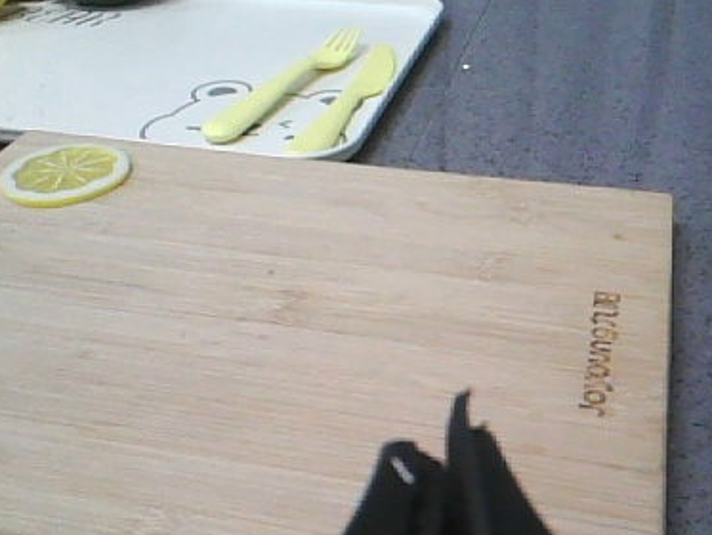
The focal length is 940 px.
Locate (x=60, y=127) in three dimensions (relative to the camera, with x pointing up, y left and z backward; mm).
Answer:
(78, 164, -539)

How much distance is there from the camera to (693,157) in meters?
0.48

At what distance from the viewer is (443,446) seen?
0.969 feet

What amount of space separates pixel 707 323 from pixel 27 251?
28.2 cm

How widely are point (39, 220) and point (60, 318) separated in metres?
0.08

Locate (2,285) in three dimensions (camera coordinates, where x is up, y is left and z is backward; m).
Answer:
(-0.007, 0.140, -0.389)

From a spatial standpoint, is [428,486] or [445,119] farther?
[445,119]

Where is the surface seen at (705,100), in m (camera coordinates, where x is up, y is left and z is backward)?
(0.098, -0.205, -0.540)

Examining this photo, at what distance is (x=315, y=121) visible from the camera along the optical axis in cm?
51.9

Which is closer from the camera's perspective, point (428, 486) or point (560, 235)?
point (428, 486)

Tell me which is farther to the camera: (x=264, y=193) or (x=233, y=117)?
(x=233, y=117)

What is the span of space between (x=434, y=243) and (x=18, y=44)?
38.4 centimetres

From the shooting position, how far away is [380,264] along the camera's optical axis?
0.39m

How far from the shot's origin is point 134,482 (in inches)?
11.68

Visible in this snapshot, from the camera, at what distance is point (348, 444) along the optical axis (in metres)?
0.30

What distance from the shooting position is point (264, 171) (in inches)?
17.99

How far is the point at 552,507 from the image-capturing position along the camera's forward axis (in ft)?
0.90

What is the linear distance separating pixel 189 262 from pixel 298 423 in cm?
11.0

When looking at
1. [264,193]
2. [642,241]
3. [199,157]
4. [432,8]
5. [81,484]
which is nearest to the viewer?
[81,484]

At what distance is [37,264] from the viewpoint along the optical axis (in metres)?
0.40

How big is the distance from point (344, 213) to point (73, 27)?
0.34 meters

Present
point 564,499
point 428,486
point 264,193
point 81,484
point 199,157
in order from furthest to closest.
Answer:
point 199,157 → point 264,193 → point 81,484 → point 564,499 → point 428,486

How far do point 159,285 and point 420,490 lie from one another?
29.8 cm
